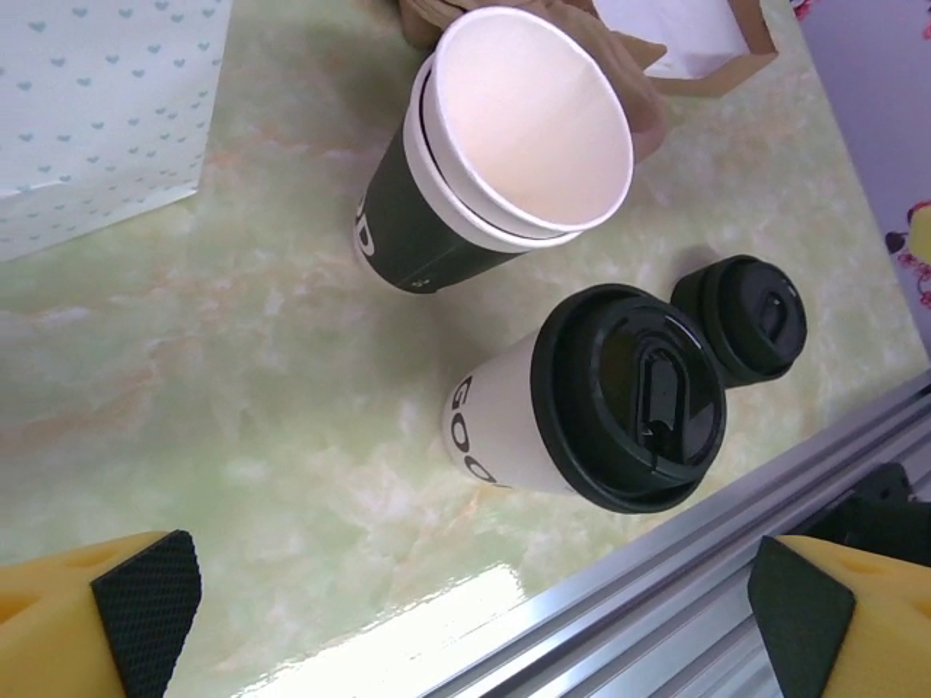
<question>If the round black lid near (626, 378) were pushed farther away from the gripper in the camera view, which side of the gripper would it end up on, left or right?</question>
<answer>right</answer>
<question>If the round black lid were moved across to the opposite side of the gripper, which way would it go in the image, left or right?</question>
<answer>left</answer>
